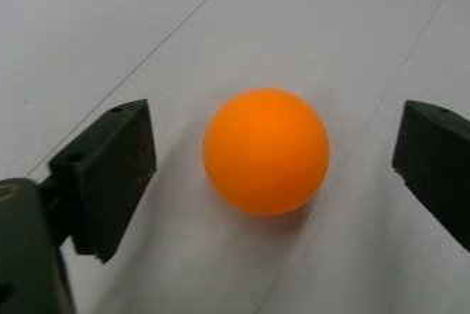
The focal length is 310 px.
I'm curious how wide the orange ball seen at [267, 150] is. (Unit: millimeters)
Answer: Probably around 37mm.
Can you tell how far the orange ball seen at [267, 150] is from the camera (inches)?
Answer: It's 3.2in away.
